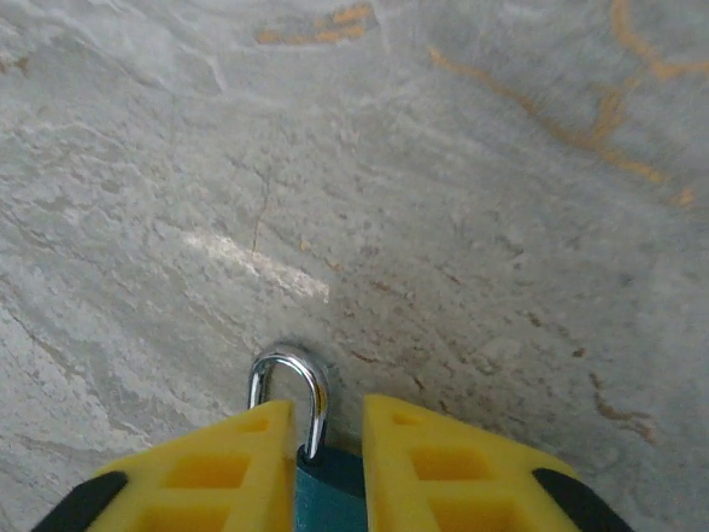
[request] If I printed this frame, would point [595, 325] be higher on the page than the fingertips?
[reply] yes
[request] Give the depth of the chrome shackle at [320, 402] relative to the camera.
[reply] 10.3 cm
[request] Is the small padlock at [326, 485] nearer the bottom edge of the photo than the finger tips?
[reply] yes
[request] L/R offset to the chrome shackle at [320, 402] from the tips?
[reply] left 0.2 cm
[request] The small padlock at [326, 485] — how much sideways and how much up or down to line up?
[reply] left 0.1 cm; down 1.7 cm
